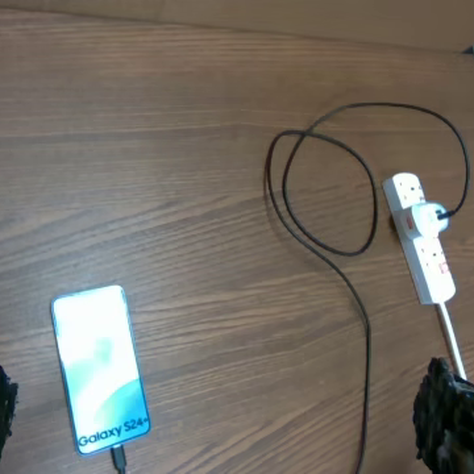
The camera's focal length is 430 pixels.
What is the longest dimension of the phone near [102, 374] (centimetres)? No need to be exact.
16 centimetres

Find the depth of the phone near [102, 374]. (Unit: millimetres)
440 millimetres

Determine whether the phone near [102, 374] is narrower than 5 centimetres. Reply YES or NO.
NO

